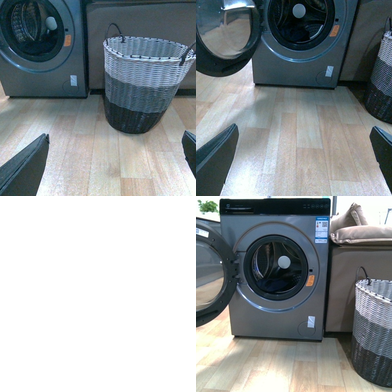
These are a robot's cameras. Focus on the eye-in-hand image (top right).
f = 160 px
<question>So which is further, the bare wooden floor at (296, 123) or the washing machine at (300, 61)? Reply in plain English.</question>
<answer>Comparing how far the bare wooden floor at (296, 123) and the washing machine at (300, 61) are from the camera, the farther is the washing machine.</answer>
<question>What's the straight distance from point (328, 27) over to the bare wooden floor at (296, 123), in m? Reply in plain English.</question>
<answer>The direct distance between point (328, 27) and the bare wooden floor at (296, 123) works out to 0.58 metres.</answer>
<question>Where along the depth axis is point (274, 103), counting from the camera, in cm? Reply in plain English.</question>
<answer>Looking through the camera, point (274, 103) is about 103 centimetres away.</answer>
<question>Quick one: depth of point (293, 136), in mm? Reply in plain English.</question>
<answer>Relative to the camera, point (293, 136) sits at a depth of 826 millimetres.</answer>
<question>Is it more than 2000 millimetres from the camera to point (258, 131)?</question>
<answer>nope</answer>
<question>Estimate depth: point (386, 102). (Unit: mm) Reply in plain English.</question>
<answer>From the viewpoint of this photo, point (386, 102) is 925 millimetres away.</answer>
